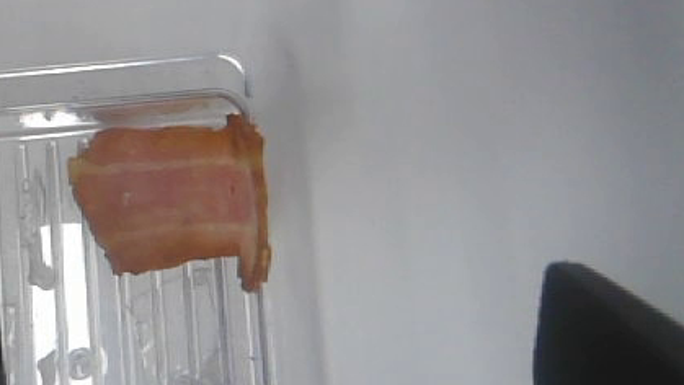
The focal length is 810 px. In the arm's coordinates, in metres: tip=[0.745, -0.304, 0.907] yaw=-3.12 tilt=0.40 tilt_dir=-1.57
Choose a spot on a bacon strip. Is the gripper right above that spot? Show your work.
Bacon strip: at (168, 196)
Spot straight below the gripper: (240, 230)
Offset right in the image ≈ -0.023 m
Offset up in the image ≈ 0.011 m
Image right, in the arm's axes = (cos(yaw), sin(yaw)) = (cos(-3.12), sin(-3.12)) = (-1.000, -0.022)
Image up, in the arm's axes = (-sin(yaw), cos(yaw)) = (0.022, -1.000)
Move = offset right × image right + offset up × image up = -0.023 × (-1.000, -0.022) + 0.011 × (0.022, -1.000) = (0.023, -0.010) m
Goal = tip + move = (0.745, -0.304) + (0.023, -0.010) = (0.768, -0.314) m
Length of the move = √(0.023² + (-0.010)²) = 0.025 m
Lined up (within 0.02 m)? 0.025 ≥ 0.02, so no
